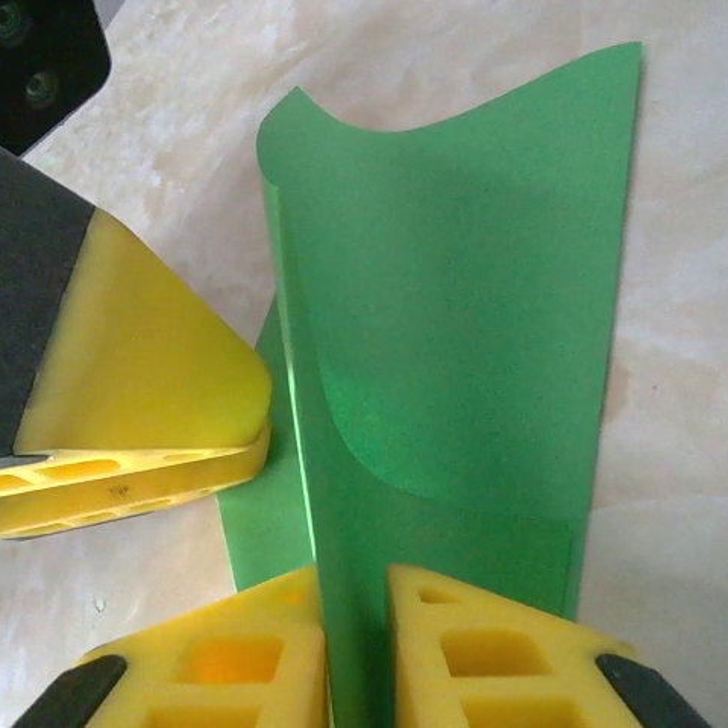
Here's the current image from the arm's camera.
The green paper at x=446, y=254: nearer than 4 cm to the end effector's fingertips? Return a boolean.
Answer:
False
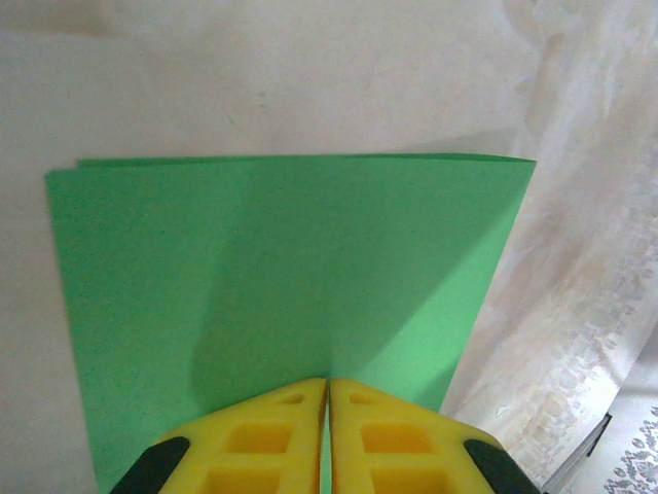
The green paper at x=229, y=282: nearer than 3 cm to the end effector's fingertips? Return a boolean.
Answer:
False
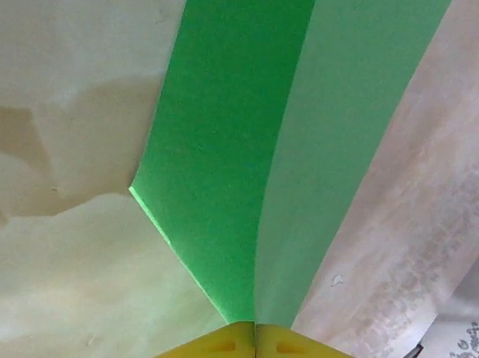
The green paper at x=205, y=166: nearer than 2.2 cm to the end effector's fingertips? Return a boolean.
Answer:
False
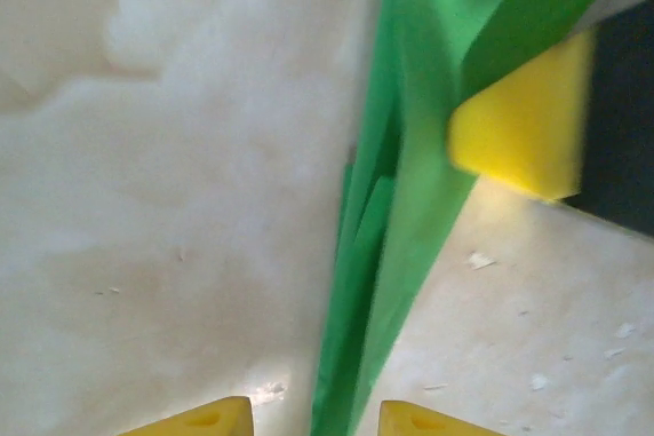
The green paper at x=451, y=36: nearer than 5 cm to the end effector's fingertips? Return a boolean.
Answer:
False
